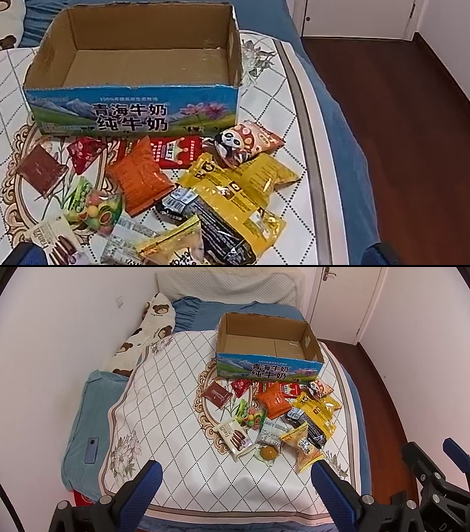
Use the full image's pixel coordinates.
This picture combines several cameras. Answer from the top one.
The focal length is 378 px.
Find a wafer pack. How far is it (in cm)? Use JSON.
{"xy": [66, 254], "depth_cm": 49.2}
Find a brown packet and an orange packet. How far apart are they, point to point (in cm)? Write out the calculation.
Brown packet: at (42, 171), depth ~ 57.6 cm
Orange packet: at (141, 182), depth ~ 55.2 cm
Gap across the image ~ 17.1 cm
Depth gap = 57.6 - 55.2 = 2.4 cm
Distance = sqrt(gap across the image**2 + depth gap**2) = sqrt(17.1**2 + 2.4**2) = 17.3 cm
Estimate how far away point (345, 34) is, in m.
2.279
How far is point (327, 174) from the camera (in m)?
0.563
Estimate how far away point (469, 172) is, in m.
1.534
